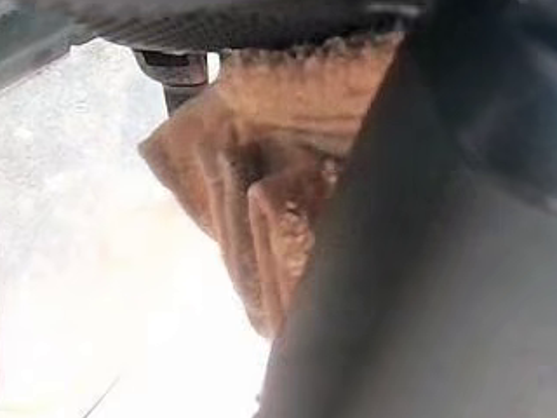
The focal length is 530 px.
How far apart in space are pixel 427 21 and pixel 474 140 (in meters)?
0.01

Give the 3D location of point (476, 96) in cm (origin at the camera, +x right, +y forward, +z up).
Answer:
(1.9, 5.1, 1.1)

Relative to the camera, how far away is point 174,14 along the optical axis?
69 mm

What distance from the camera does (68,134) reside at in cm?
70.2

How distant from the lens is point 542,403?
0.06m

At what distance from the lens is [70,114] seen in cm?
69.0

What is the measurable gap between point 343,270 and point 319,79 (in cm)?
2.8

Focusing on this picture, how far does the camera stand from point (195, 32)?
7.2 cm

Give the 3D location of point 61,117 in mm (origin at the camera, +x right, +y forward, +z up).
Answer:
(-282, 683, 119)

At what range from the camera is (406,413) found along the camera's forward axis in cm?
5.7

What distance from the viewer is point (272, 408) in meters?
0.07

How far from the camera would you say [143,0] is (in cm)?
6.0

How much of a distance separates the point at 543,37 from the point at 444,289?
0.086 feet

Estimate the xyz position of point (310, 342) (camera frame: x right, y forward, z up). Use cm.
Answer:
(0.4, 6.4, -1.6)

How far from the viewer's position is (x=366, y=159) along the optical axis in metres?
0.06

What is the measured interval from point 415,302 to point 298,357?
0.02 meters

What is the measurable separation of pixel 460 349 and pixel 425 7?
0.04m
